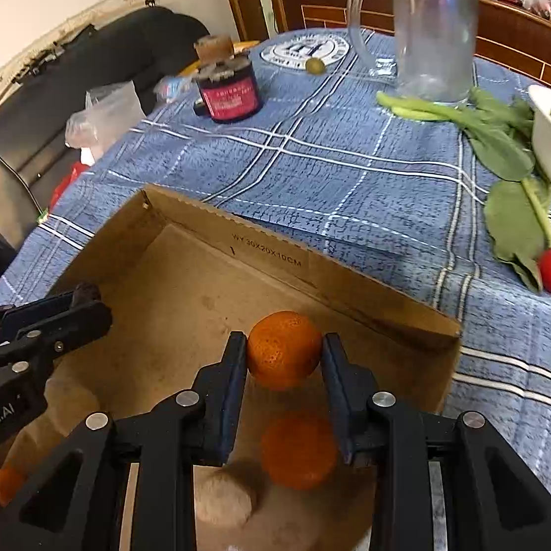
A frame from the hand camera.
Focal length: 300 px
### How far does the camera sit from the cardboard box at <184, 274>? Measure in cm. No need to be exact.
19 cm

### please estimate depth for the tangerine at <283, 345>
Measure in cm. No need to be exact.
11 cm

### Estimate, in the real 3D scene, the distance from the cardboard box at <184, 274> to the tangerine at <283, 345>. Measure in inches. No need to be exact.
4 in

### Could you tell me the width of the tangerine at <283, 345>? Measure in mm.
30 mm

